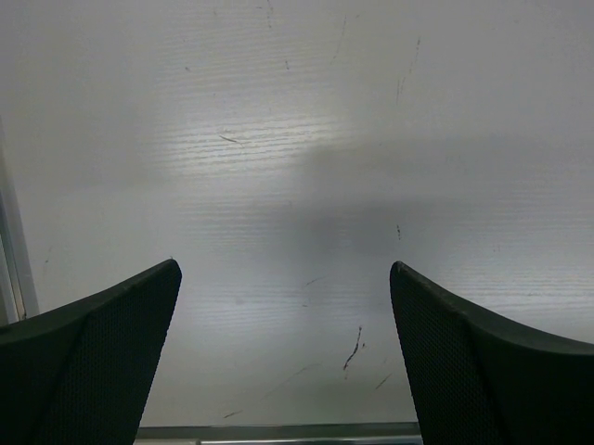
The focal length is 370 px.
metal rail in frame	true
